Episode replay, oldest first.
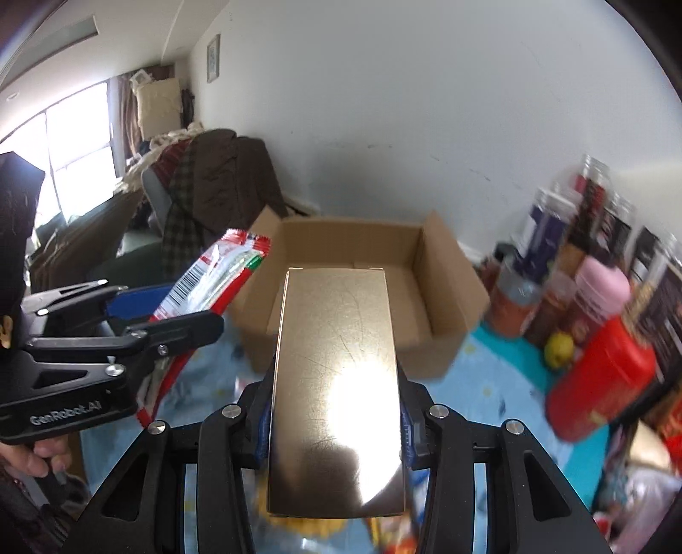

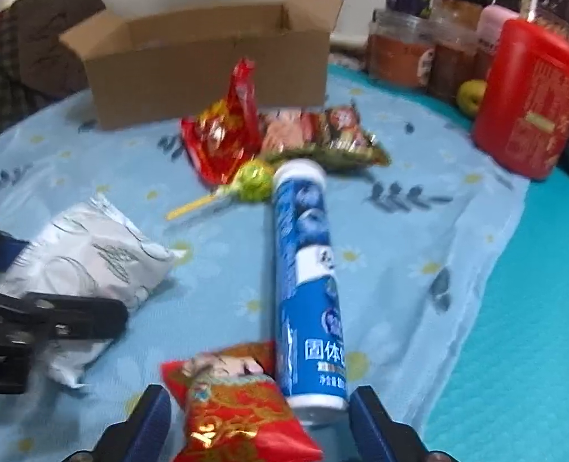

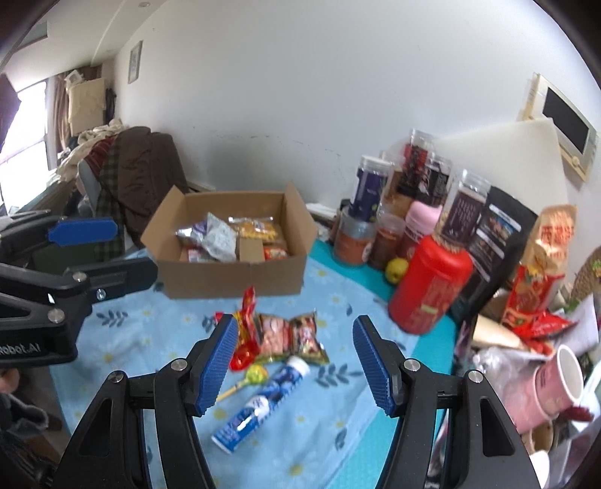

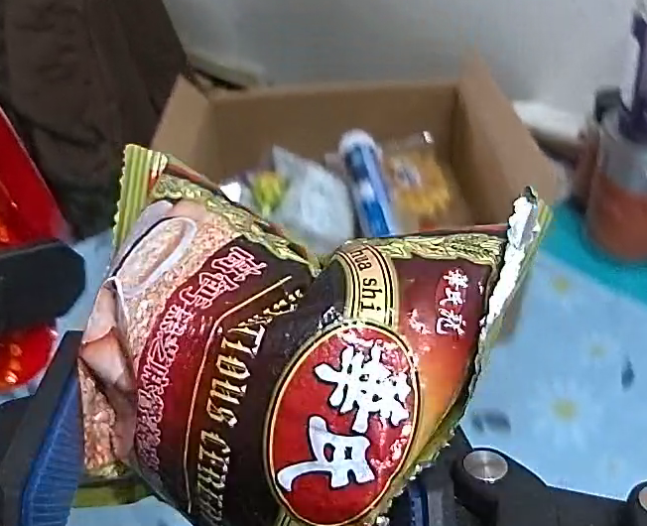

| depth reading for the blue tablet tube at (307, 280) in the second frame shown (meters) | 0.142 |
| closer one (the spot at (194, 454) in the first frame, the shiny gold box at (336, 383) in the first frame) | spot at (194, 454) in the first frame |
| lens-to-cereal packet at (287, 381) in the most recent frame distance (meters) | 0.080 |
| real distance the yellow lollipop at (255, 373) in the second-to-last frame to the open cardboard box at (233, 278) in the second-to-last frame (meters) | 0.146 |
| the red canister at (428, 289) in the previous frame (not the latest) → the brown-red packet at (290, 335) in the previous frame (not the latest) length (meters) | 0.210 |
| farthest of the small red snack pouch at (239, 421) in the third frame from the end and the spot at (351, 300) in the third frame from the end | spot at (351, 300) in the third frame from the end |
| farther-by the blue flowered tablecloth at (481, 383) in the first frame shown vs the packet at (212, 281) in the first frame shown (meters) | 0.141 |
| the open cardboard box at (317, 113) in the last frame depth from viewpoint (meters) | 0.553 |
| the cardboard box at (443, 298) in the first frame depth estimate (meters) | 0.314 |
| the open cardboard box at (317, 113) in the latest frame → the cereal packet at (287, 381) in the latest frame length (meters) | 0.498 |
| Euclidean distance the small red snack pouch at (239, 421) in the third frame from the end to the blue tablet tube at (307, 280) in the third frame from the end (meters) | 0.068 |
